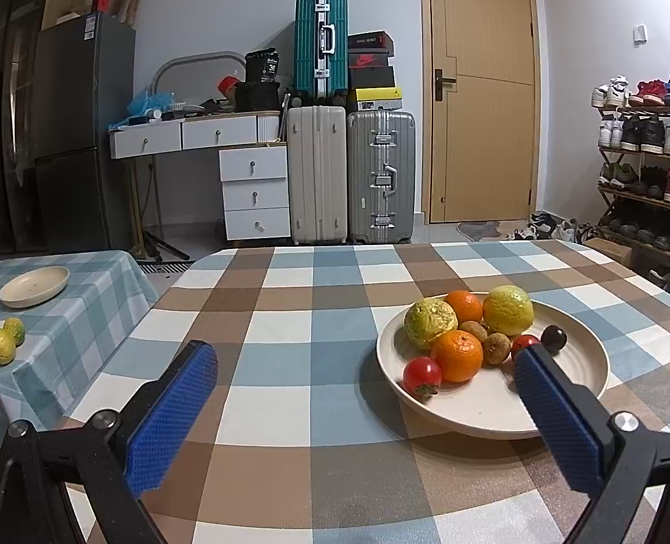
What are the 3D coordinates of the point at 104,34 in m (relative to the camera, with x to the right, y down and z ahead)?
(-1.612, -1.527, 1.632)

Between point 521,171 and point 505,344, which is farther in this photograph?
point 521,171

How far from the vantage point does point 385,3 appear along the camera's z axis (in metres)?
2.291

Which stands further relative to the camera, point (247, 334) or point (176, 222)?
point (176, 222)

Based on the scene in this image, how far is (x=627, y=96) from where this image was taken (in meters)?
1.385

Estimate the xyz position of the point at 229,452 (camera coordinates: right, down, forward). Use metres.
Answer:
(-0.077, 0.129, 0.225)

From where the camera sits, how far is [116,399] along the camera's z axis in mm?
261

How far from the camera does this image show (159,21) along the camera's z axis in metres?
2.131

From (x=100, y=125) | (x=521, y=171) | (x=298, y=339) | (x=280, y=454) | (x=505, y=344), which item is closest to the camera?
(x=280, y=454)

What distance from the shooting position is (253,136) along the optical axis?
1.955m

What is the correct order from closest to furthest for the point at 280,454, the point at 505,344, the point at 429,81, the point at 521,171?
1. the point at 280,454
2. the point at 505,344
3. the point at 429,81
4. the point at 521,171

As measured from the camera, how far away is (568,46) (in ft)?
7.318

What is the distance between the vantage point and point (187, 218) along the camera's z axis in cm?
263.1

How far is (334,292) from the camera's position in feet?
1.565

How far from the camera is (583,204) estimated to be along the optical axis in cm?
240.9

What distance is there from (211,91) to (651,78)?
10.449ft

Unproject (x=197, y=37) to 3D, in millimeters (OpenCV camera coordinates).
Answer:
(-1144, -1810, 2236)

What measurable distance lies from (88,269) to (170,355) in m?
0.700

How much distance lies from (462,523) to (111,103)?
2.718 m

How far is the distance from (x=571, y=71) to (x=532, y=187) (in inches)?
47.67

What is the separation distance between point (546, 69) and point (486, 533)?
12.311 ft

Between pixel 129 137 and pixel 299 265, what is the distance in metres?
1.968

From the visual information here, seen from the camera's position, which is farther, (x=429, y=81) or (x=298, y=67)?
(x=429, y=81)
